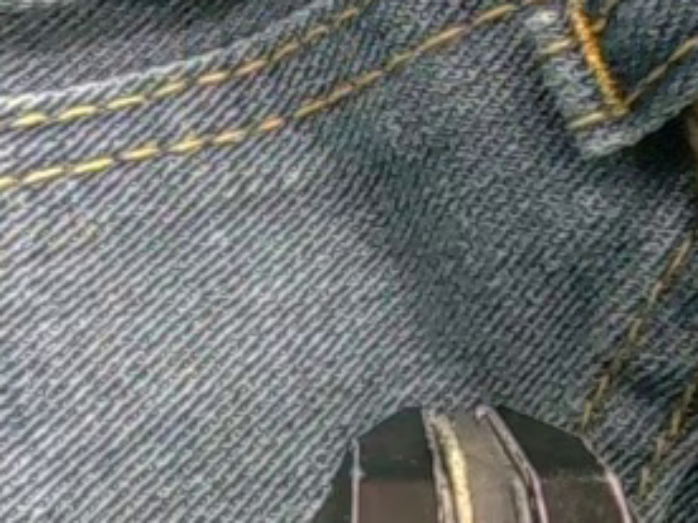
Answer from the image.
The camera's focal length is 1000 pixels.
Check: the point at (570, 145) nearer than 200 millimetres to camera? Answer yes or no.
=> Yes
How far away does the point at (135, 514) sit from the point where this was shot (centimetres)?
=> 8.9 centimetres
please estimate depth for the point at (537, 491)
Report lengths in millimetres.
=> 70 millimetres
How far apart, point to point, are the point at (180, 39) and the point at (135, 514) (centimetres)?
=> 4.7 centimetres
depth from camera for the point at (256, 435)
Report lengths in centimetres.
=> 9.5 centimetres
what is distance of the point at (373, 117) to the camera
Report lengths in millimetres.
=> 102 millimetres
